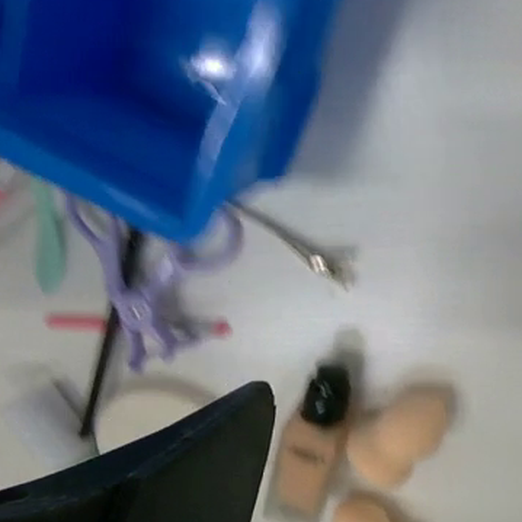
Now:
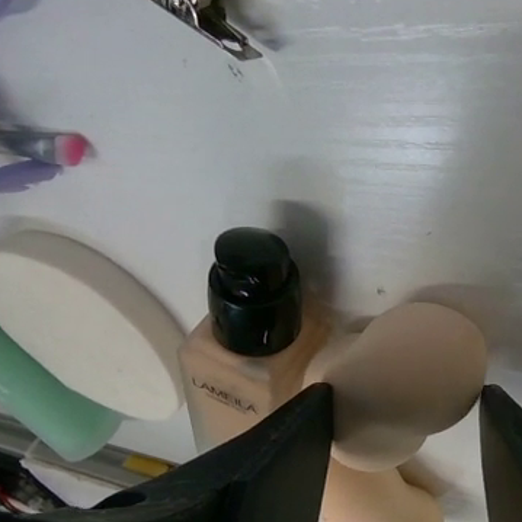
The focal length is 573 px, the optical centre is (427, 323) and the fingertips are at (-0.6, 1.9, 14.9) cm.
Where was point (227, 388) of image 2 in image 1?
[309, 449]
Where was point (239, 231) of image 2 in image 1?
[322, 364]
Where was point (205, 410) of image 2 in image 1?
[287, 468]
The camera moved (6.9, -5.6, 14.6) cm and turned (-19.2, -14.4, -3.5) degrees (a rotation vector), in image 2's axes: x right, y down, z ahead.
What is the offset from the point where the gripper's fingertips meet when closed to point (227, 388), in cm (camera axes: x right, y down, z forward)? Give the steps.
In image 1: (309, 449)
Lens distortion: small
Corrected for the turn = (309, 449) rotated by (19.2, 14.4, 3.5) degrees = (455, 250)
Disparity in x = 455 - 227 = 228 px
Pixels from centre = 455 - 427 = 28 px
Depth = (focal length * move right - pixels from centre * move ahead) / disparity = (573 * 6.9 - 28 * 14.6) / 228 = (3953.7 - 408.8) / 228 = 3544.9 / 228 = 15.5 cm
Right of the camera = (x - centre x) * depth / focal length = (227 - 427) * 15.5 / 573 = -5.4 cm
Down from the camera = (y - centre y) * depth / focal length = (388 - 323) * 15.5 / 573 = 1.8 cm
Offset = (right, down, depth) - fingertips = (-5.4, 1.8, 15.5) - (-0.6, 1.9, 14.9) = (-4.8, -0.1, 0.6) cm
Between the fingers? maybe
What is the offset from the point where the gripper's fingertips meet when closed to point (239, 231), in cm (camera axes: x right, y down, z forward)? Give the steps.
In image 1: (322, 364)
Lens distortion: small
Corrected for the turn = (322, 364) rotated by (19.2, 14.4, 3.5) degrees = (471, 166)
Disparity in x = 471 - 239 = 232 px
Pixels from centre = 471 - 427 = 44 px
Depth = (focal length * move right - pixels from centre * move ahead) / disparity = (573 * 6.9 - 44 * 14.6) / 232 = (3953.7 - 642.4) / 232 = 3311.3 / 232 = 14.3 cm
Right of the camera = (x - centre x) * depth / focal length = (239 - 427) * 14.3 / 573 = -4.7 cm
Down from the camera = (y - centre y) * depth / focal length = (231 - 323) * 14.3 / 573 = -2.3 cm
Offset = (right, down, depth) - fingertips = (-4.7, -2.3, 14.3) - (-0.6, 1.9, 14.9) = (-4.1, -4.2, -0.6) cm
Between the fingers? no
